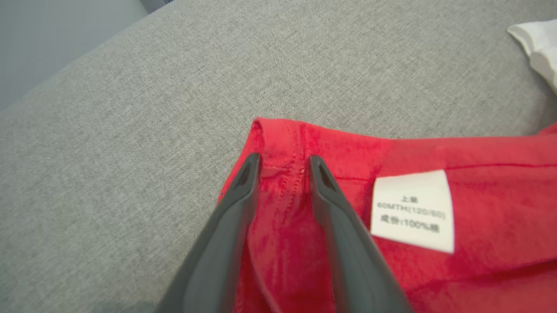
3D distance between the spot at (145, 32) and the spot at (64, 169) (cm): 10
the spot at (270, 253) distance from lens (cm): 9
the spot at (64, 169) depth estimate (cm): 10
less depth (the spot at (158, 57) vs the spot at (362, 196)): spot at (362, 196)
farther from lens, the spot at (145, 32) or the spot at (85, 188): spot at (145, 32)
the spot at (158, 57) → the spot at (85, 188) length (cm): 8
d(the spot at (333, 76), the spot at (270, 253)) (cm): 9
